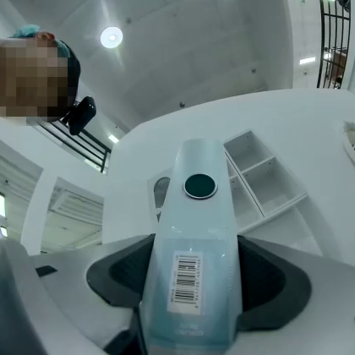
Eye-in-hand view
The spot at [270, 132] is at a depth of 100.0 centimetres.
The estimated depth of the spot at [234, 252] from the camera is 8.4 centimetres.
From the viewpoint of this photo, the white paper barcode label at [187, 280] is 7.3 centimetres away.
